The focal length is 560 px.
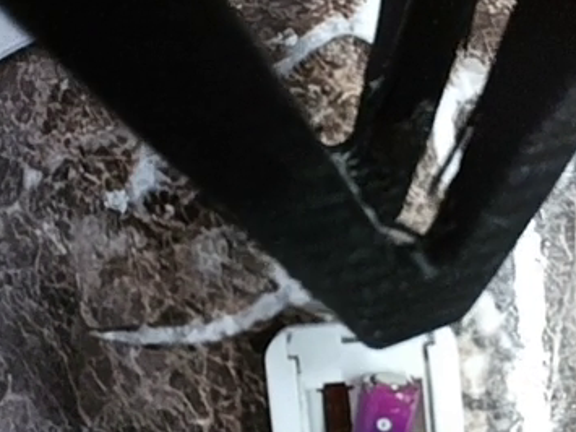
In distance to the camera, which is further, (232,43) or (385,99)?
(385,99)

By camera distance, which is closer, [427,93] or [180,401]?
[427,93]

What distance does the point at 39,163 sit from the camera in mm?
130

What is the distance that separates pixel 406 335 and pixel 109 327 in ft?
0.257

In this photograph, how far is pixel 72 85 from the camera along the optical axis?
0.133 m

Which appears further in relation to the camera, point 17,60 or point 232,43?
point 17,60

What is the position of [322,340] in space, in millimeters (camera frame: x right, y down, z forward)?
(6, 23, 100)

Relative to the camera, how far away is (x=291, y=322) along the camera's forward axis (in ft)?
0.391

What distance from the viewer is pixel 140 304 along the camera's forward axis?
122 mm

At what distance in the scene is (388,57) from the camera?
7.5 cm

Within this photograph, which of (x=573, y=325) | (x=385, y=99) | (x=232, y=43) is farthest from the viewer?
(x=573, y=325)

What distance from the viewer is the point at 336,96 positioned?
126mm

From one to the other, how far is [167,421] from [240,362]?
2.2 cm

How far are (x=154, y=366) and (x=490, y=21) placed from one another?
4.50 inches

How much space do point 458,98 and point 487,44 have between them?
0.055 feet

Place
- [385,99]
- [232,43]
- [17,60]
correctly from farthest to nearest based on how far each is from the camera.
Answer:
[17,60] > [385,99] > [232,43]

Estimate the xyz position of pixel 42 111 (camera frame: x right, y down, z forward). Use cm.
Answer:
(-6.3, -2.6, 13.2)

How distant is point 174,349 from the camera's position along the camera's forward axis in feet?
0.395

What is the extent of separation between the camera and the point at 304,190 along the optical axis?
0.143 feet

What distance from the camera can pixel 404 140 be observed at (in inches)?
3.20

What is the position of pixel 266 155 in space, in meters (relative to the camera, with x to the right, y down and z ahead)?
(-0.002, -0.004, 0.039)
